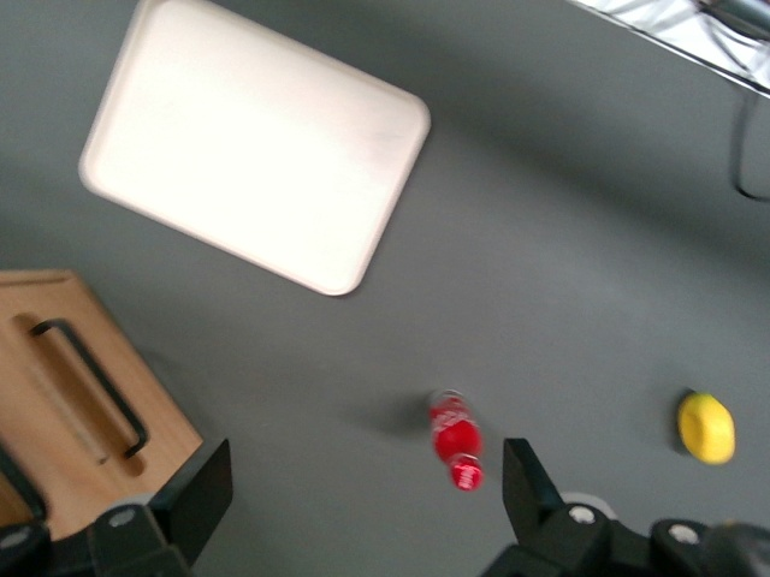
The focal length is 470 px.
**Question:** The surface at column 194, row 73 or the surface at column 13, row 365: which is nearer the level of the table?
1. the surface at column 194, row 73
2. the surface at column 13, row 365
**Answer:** 1.

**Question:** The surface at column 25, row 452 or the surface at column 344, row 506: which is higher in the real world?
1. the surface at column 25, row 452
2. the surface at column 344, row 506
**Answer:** 1.

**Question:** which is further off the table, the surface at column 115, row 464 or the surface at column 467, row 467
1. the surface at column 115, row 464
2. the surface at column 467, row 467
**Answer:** 2.

